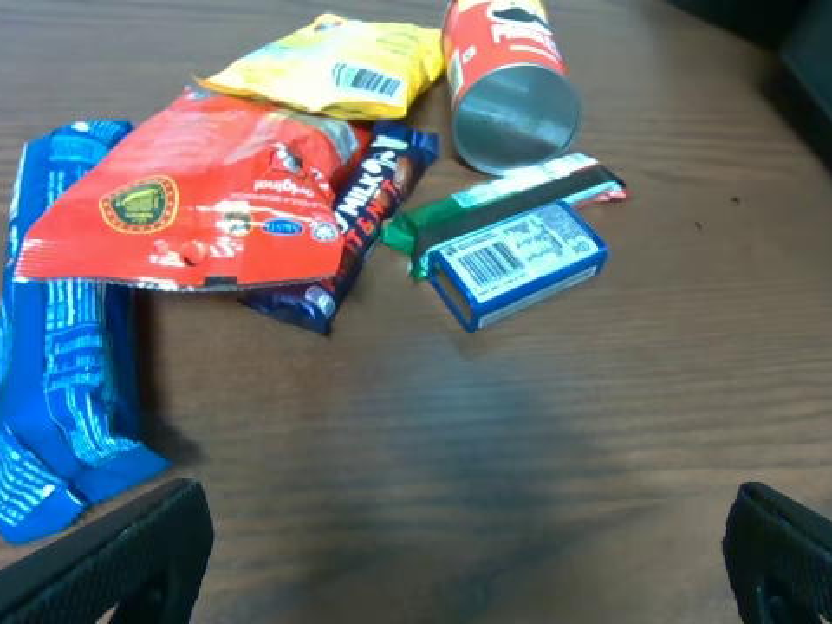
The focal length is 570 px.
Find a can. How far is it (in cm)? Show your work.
Pixel: (515, 97)
Opposite edges: (451, 90), (567, 78)
Size in the image = √((567 − 451)² + (90 − 78)²) = 117 px
Actual size ≈ 5.8 cm
Depth = focal length × actual size / size in the image = 570 × 5.8 / 117 = 28.3 cm
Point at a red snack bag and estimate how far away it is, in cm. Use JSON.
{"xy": [200, 210], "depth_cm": 21.5}
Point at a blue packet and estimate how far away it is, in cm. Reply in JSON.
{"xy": [68, 456], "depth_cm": 17.7}
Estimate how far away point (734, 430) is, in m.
0.237
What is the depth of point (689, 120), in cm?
37.7
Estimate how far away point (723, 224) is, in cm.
31.6
